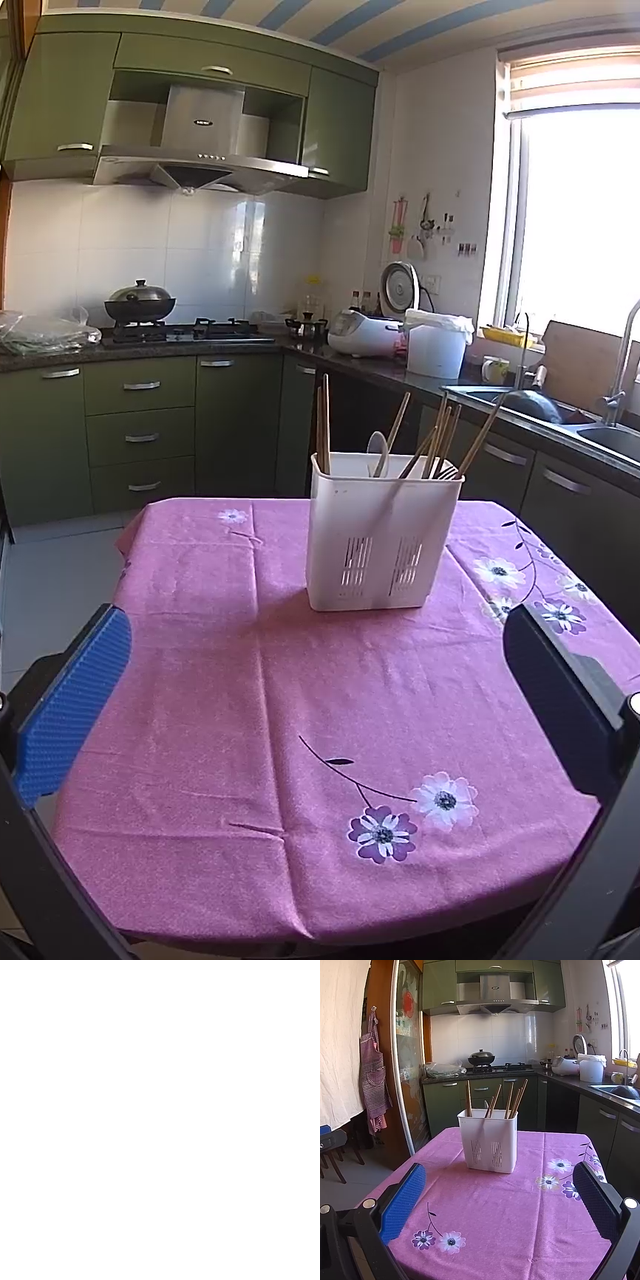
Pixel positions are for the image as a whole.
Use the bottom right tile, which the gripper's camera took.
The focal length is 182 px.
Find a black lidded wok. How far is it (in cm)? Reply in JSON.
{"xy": [481, 1057], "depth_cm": 195.6}
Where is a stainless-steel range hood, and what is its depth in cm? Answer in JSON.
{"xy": [496, 995], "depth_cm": 180.8}
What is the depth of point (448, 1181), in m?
0.435
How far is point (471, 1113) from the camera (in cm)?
48.7
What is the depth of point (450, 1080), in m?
1.866
